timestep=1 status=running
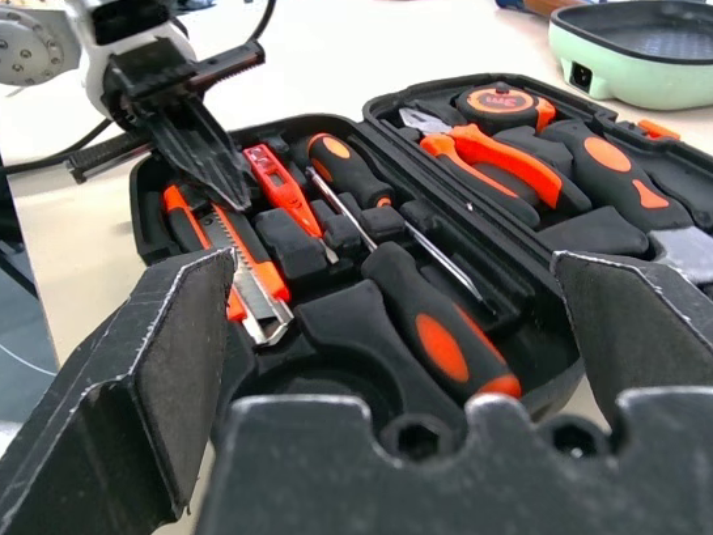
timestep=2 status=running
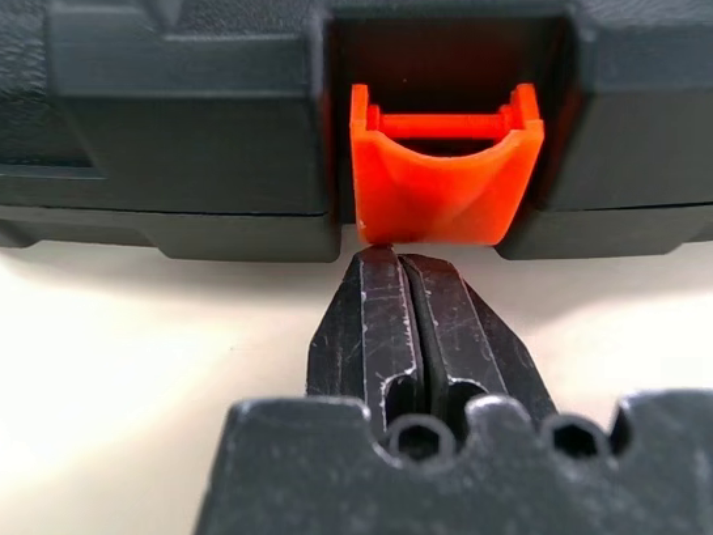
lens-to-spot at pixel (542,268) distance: 11 centimetres
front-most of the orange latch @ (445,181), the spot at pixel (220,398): the orange latch @ (445,181)
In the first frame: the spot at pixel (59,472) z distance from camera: 5 centimetres
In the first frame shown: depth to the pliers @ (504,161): 29 centimetres
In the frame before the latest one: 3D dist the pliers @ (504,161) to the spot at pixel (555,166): 3 centimetres
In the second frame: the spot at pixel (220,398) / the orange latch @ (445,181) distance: 6 centimetres
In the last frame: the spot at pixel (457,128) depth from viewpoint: 7 centimetres
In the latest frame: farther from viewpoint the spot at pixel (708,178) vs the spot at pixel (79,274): the spot at pixel (79,274)
